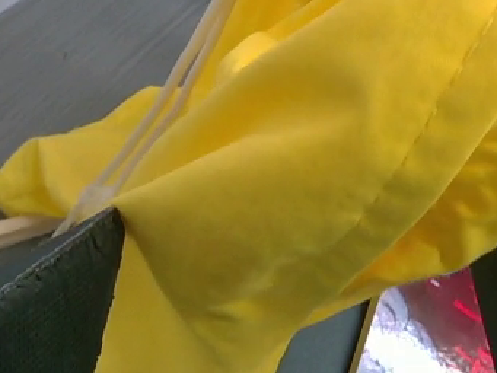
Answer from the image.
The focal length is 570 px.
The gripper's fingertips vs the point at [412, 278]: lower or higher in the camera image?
higher
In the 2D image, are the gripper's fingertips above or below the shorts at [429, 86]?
below
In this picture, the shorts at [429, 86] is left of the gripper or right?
right
